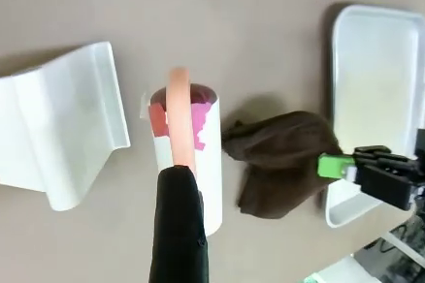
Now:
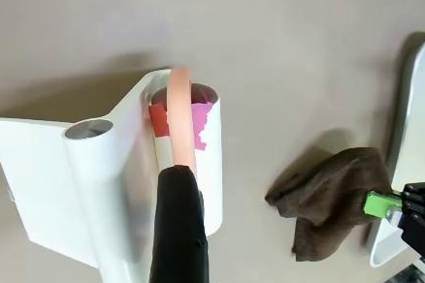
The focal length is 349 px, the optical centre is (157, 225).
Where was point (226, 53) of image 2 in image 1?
[148, 29]
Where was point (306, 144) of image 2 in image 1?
[234, 103]
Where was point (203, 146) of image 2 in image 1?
moved
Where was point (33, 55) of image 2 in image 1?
[0, 38]
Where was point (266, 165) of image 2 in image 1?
hidden
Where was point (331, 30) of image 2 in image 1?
[243, 4]
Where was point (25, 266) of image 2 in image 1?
out of view
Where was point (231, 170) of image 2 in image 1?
hidden
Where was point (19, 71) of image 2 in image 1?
out of view
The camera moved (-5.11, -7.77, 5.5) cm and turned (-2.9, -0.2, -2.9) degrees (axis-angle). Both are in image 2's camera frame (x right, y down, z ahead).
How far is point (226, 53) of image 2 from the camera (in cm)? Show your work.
Match in image 1: (148, 29)
Lens distortion: too large to triangulate
Estimated depth ≈ 24.4 cm
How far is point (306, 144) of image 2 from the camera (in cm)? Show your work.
Match in image 1: (234, 103)
Lens distortion: too large to triangulate
Estimated depth ≈ 32.7 cm
